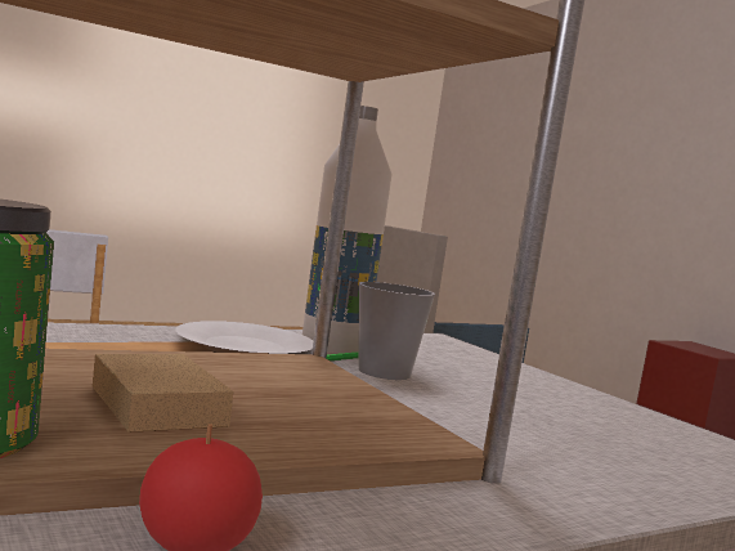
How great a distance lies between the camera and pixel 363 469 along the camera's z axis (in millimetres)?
491

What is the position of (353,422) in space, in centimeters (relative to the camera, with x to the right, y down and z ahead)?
(-1.2, 11.8, 57.9)

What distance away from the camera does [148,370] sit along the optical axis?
1.782 feet

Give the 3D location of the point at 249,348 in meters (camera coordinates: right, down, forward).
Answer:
(-0.141, 0.086, 0.856)

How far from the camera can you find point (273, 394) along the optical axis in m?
0.63

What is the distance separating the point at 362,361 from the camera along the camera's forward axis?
0.83 metres

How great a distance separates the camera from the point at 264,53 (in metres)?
0.68

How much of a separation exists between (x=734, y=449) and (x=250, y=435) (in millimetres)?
504

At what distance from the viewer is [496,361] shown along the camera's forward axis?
3.346 ft

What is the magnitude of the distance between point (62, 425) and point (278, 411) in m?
0.17

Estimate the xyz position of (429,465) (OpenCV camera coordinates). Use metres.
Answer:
(0.044, 0.136, 0.518)

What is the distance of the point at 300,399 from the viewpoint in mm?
623

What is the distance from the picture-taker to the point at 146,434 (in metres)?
0.48

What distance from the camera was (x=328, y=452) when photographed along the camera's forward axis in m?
0.50
